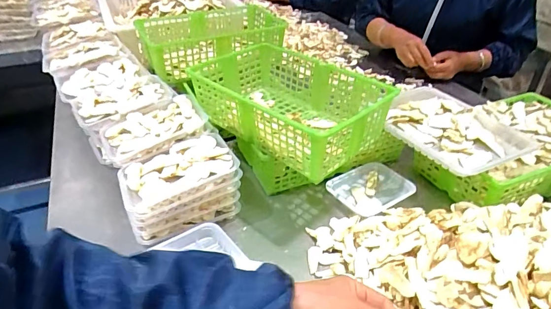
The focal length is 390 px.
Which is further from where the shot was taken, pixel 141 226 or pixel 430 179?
pixel 430 179

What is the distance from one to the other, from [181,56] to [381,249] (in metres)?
0.62

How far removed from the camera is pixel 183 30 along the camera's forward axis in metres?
1.16

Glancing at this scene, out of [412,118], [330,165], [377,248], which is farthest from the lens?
[412,118]

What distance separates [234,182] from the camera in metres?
0.64

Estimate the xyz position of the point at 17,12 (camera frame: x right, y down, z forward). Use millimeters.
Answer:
(-945, -521, 1423)

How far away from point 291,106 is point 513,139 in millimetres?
408

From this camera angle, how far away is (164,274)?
30.7cm

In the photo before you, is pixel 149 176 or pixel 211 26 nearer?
pixel 149 176

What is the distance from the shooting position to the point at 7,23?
1.42 metres

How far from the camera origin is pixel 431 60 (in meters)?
1.04

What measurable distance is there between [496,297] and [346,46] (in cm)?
97.2

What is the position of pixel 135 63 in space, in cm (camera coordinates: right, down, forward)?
(-32.5, -21.2, 90.2)

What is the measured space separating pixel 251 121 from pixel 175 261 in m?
0.36

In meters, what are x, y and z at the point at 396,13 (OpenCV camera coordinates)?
(0.337, -0.392, 1.080)

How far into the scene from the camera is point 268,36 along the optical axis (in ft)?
3.13

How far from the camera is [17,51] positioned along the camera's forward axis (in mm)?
1415

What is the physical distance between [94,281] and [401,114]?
59.6 centimetres

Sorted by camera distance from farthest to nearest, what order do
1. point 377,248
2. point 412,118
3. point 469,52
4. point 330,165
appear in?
point 469,52 > point 412,118 > point 330,165 > point 377,248

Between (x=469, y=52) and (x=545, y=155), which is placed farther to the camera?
(x=469, y=52)

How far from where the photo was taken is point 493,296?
0.46 metres

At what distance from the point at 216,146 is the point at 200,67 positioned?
0.17m

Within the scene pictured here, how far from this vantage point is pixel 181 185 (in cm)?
60.5
